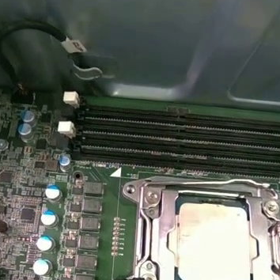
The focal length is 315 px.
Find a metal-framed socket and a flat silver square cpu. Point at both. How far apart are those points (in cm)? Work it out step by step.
Metal-framed socket: at (148, 214), depth ≈ 18.0 cm
Flat silver square cpu: at (214, 244), depth ≈ 17.2 cm
Gap in the image plane ≈ 3.8 cm
Depth gap = 18.0 - 17.2 = 0.8 cm
Straight-line distance = sqrt(gap in the image plane^2 + depth gap^2) = sqrt(3.8^2 + 0.8^2) = 3.9 cm
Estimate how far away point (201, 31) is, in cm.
15.5
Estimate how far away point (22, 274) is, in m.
0.17
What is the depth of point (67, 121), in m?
0.18
